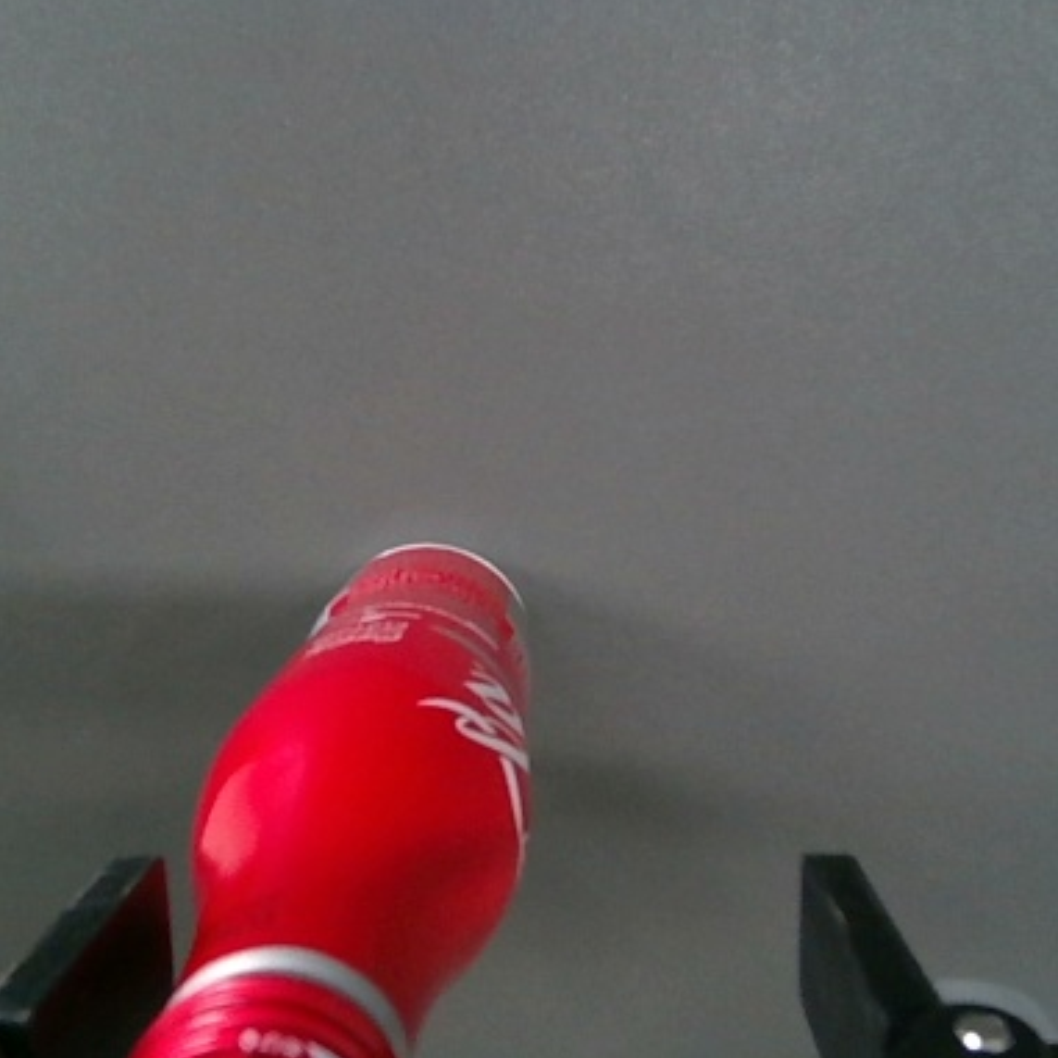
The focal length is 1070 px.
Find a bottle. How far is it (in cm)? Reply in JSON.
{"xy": [365, 803], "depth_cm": 13.4}
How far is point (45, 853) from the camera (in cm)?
27.9
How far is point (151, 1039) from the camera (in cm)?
10.5
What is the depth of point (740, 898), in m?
0.285
